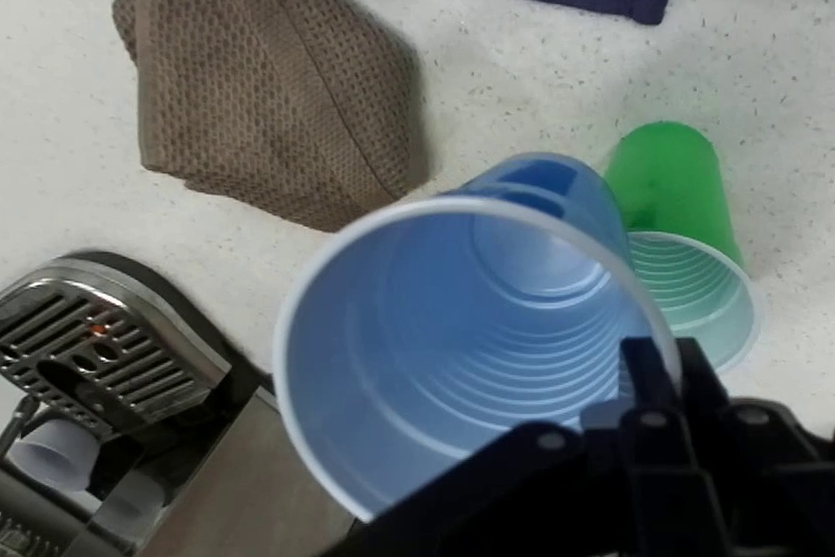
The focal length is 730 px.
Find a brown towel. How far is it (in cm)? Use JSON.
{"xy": [275, 72], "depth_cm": 35.4}
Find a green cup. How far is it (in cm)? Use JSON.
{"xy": [663, 177], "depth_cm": 32.2}
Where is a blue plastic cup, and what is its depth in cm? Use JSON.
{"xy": [467, 305], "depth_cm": 25.0}
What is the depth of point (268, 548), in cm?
54.6
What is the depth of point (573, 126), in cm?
39.4
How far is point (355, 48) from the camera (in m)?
0.353
